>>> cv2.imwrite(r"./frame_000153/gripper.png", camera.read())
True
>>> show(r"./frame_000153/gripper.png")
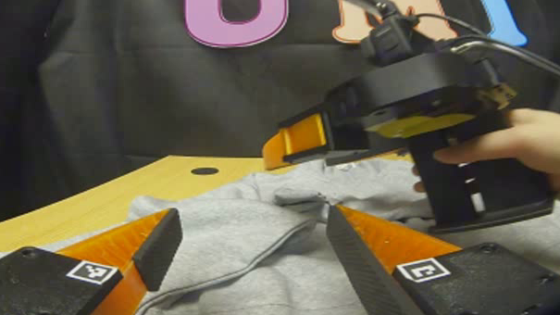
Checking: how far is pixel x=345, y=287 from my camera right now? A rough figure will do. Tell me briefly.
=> Approximately 17 centimeters.
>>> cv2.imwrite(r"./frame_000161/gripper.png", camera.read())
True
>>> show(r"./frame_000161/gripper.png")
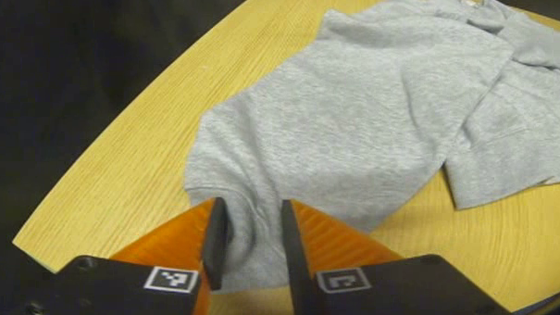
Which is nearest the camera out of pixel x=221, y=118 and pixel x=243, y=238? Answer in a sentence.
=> I'd say pixel x=243, y=238.
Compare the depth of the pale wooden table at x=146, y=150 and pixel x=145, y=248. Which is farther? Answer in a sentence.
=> The pale wooden table at x=146, y=150, it's more distant.
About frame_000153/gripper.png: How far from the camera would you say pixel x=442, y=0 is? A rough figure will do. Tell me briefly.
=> Somewhere near 60 centimeters.
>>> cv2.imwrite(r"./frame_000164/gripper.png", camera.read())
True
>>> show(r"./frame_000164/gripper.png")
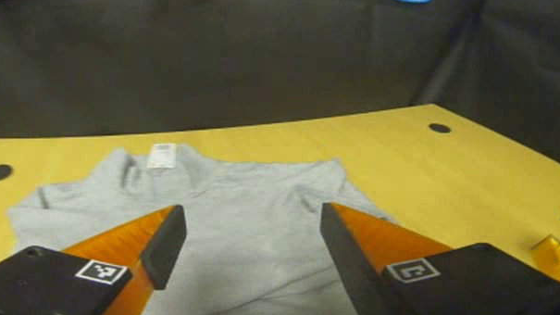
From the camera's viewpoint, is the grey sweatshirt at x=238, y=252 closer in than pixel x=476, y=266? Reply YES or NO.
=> NO
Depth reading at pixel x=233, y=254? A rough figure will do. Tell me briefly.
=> Estimated at 28 centimeters.
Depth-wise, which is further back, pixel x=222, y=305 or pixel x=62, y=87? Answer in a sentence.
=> The farther one is pixel x=62, y=87.
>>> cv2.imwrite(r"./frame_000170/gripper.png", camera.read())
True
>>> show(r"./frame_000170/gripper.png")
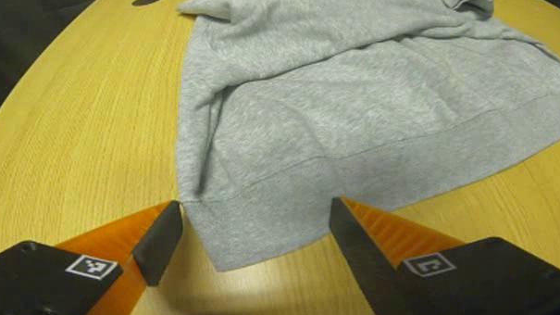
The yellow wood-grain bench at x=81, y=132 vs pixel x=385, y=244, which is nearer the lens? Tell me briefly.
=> Pixel x=385, y=244.
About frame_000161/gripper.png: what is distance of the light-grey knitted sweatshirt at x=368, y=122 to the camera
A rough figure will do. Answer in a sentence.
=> The depth is 18 centimeters.
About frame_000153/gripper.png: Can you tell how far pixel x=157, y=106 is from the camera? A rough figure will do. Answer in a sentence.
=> Pixel x=157, y=106 sits about 67 centimeters away.
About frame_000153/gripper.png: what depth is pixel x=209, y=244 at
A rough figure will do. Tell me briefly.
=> 21 centimeters or so.
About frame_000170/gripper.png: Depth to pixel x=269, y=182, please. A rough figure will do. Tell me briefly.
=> Estimated at 17 centimeters.
